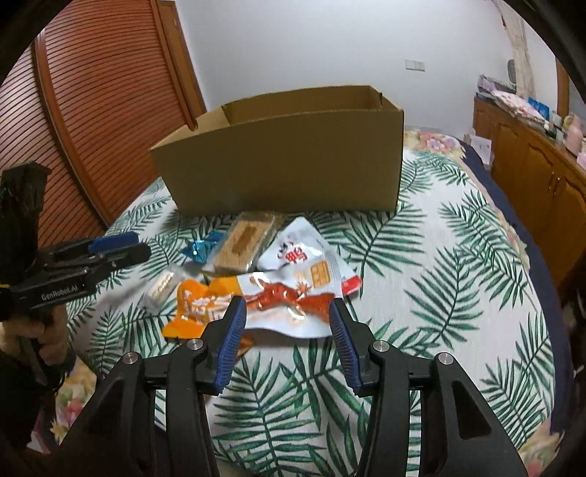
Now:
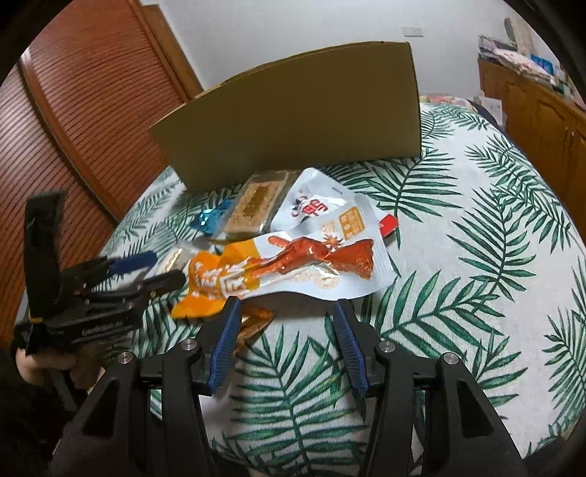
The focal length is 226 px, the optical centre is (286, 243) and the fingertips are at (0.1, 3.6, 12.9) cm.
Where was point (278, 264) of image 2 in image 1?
[257, 303]
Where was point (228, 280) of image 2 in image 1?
[215, 312]
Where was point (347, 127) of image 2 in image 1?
[333, 179]
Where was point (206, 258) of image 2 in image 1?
[196, 288]
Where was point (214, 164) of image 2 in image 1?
[208, 194]
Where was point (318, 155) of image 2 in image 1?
[304, 198]
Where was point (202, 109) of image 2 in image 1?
[205, 143]
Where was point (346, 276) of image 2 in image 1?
[311, 318]
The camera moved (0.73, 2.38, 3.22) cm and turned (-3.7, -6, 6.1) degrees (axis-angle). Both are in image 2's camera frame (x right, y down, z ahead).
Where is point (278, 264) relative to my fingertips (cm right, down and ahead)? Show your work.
Match in image 1: (257, 303)
Lens distortion: small
With the camera's turn undone = (257, 303) rotated by (3.7, 6, -6.1) degrees = (287, 289)
Disparity in y = 289 - 264 = 25 px
Pixels from centre = 289 - 243 = 46 px
Depth = (focal length · move down - pixels from centre · move ahead) / disparity = (226 · 2.38 - 46 · 3.22) / 25 = (537.88 - 148.12) / 25 = 389.76 / 25 = 15.6 cm
Right of the camera = (x - centre x) · depth / focal length = (278 - 286) · 15.6 / 226 = -0.6 cm
Down from the camera = (y - centre y) · depth / focal length = (264 - 243) · 15.6 / 226 = 1.4 cm
Offset = (right, down, depth) - fingertips = (-0.6, 1.4, 15.6) - (0.1, 3.6, 12.9) = (-0.7, -2.2, 2.7) cm
Between the fingers? no
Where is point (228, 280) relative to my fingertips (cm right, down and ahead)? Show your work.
Match in image 1: (215, 312)
Lens distortion: too large to triangulate
Depth ≈ 15.5 cm
Right of the camera ≈ -4.1 cm
Down from the camera ≈ 2.7 cm
Offset = (right, down, depth) - fingertips = (-4.1, 2.7, 15.5) - (0.1, 3.6, 12.9) = (-4.2, -0.9, 2.6) cm
Between the fingers? no
